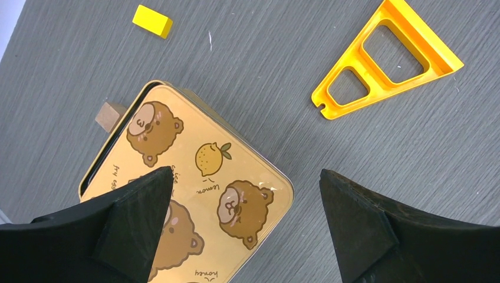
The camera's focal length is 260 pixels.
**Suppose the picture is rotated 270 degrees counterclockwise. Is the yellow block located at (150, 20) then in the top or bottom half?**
top

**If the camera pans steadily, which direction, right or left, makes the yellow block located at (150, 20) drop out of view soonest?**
right

